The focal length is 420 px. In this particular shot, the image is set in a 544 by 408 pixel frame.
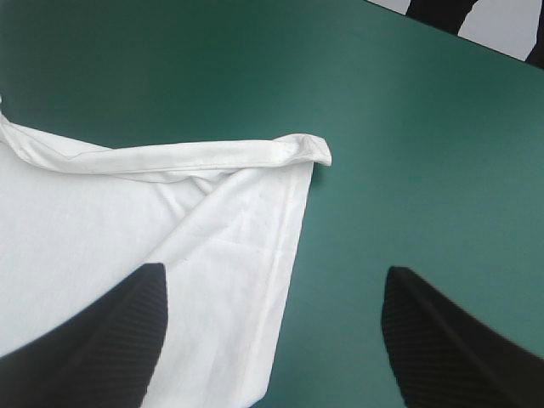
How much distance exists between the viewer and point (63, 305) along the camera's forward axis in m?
0.356

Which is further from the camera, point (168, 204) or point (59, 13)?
point (59, 13)

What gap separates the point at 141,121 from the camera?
16.91 inches

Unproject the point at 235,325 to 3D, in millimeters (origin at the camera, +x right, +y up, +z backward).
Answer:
(-30, -119, -353)

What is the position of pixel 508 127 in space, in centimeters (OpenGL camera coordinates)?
(24.7, 6.0, -44.1)

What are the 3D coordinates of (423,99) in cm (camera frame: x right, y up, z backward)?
(16.3, 9.0, -45.1)

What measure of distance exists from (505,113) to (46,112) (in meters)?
0.475

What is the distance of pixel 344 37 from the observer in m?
0.479

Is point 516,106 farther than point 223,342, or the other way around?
point 516,106

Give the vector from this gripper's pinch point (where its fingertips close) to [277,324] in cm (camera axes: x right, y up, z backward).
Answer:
(0.4, -8.7, -23.6)

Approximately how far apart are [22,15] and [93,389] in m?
0.521

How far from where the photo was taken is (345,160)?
421mm

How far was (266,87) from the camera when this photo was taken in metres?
0.451

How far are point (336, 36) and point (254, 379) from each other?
1.198 feet

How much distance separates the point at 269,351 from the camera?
0.350m

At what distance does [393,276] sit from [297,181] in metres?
0.298

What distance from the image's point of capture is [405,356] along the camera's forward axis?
0.105 meters

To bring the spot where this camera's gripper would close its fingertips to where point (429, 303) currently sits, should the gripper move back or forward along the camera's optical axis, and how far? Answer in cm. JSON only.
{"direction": "back", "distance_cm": 2.6}

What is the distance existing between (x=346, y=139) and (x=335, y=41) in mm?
126

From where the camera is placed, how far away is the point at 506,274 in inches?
15.00

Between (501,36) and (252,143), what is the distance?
4.520ft

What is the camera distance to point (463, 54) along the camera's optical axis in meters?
0.475

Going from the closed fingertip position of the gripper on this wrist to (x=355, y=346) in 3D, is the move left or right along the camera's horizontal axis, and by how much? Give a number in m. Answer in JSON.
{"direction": "right", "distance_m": 0.069}

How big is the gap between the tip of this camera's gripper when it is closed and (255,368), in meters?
0.252

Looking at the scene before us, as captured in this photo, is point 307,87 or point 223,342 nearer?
point 223,342
